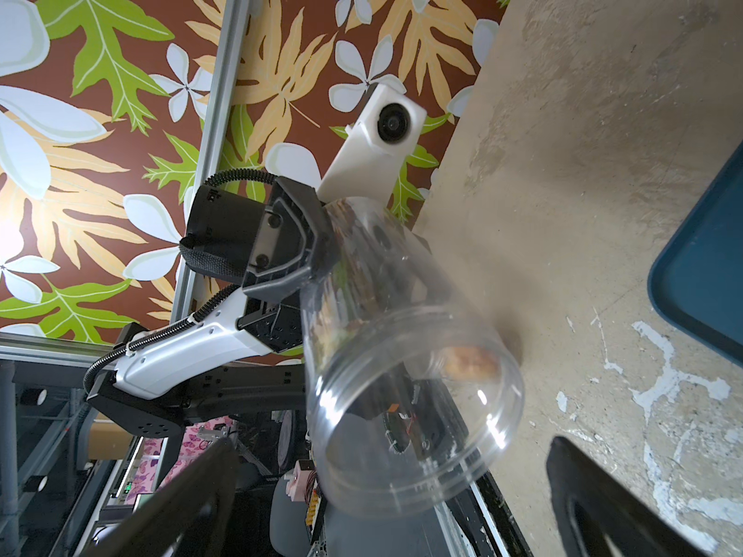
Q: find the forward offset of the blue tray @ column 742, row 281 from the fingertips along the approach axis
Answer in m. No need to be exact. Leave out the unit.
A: 0.13
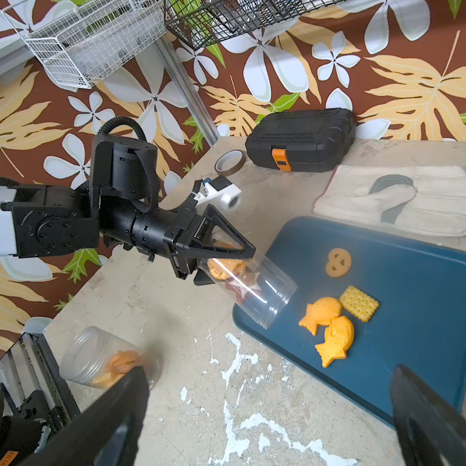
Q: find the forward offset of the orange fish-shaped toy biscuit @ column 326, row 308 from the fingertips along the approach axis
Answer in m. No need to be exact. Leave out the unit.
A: 0.22
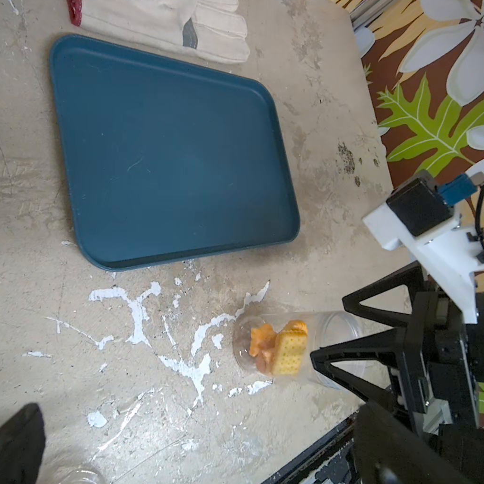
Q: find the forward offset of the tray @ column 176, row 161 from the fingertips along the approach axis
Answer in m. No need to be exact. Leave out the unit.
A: 0.30
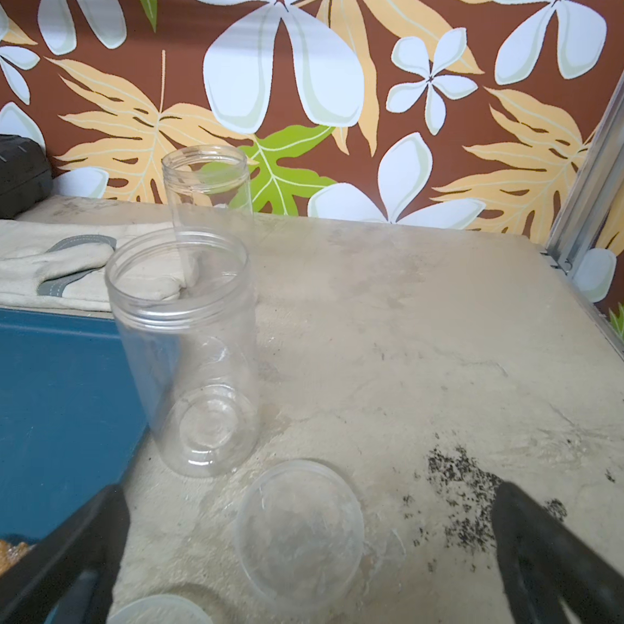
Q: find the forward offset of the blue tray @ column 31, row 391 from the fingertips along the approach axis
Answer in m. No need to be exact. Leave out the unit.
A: 0.13
